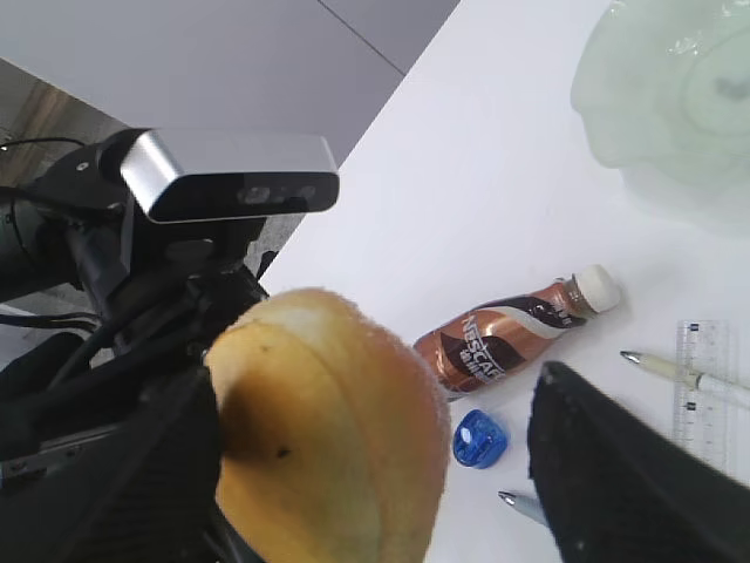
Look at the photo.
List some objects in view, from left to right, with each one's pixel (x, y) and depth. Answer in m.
- blue bottle cap: [478, 442], 0.446 m
- brown plastic bottle: [491, 341], 0.435 m
- pen: [530, 507], 0.409 m
- green glass bowl: [665, 85], 0.454 m
- clear plastic ruler: [704, 425], 0.355 m
- pen: [735, 394], 0.348 m

